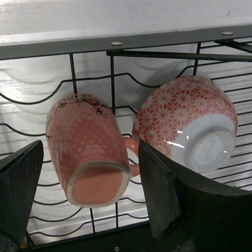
| Euclidean distance to the low tray at (0, 99) from fingertips | 108 mm |
| depth to the pink bowl at (186, 121) | 190 mm |
| the pink bowl at (186, 121) L/R | right |
